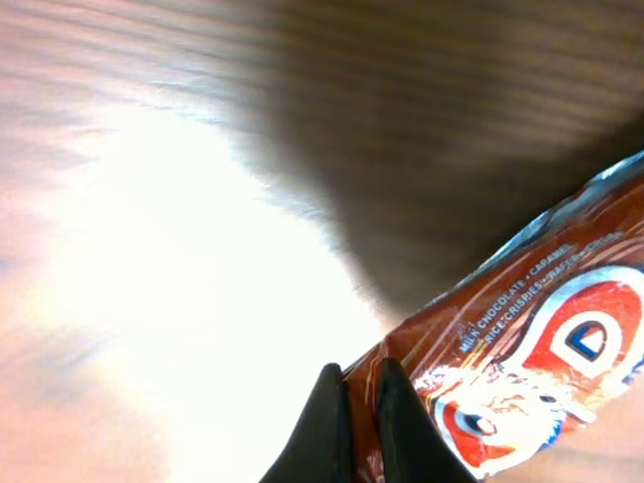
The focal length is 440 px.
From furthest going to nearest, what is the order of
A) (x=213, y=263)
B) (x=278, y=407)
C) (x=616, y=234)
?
(x=278, y=407), (x=213, y=263), (x=616, y=234)

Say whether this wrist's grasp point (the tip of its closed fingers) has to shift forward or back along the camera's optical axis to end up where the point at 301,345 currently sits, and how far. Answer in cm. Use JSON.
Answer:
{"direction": "forward", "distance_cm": 4.0}

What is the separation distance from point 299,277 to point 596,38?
9.5 centimetres

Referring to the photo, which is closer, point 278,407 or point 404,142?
point 404,142

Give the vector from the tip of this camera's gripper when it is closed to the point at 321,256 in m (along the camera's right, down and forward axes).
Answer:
(-0.007, -0.030, 0.027)

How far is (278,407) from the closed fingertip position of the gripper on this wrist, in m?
0.06

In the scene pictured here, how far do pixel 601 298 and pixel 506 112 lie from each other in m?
0.05

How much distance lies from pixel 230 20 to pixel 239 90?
0.049 ft

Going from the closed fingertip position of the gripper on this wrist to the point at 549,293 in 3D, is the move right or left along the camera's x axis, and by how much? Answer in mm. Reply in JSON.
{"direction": "right", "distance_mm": 49}

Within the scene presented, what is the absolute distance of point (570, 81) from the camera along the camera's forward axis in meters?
0.10

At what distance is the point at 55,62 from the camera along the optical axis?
0.10 meters

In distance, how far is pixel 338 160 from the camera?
11.0cm

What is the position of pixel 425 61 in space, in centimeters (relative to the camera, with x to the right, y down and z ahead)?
(2.4, -4.2, 9.9)

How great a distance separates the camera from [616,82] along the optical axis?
0.329 feet

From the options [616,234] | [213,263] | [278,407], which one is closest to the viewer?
[616,234]

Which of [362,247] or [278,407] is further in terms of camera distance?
[278,407]

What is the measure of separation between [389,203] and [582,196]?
0.164 feet

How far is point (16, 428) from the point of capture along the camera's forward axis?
14.8 centimetres

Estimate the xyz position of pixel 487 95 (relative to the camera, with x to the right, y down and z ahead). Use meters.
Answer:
(0.040, -0.035, 0.102)

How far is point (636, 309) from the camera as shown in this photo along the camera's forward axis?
0.10 metres

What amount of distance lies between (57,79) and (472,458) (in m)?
0.13

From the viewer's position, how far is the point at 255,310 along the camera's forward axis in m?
0.13

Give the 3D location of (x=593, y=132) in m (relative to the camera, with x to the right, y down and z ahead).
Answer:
(0.069, -0.028, 0.106)

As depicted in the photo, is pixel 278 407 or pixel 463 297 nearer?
pixel 463 297

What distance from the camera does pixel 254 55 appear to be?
0.329 feet

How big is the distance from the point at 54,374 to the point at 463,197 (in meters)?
0.13

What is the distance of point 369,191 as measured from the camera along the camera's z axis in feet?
0.37
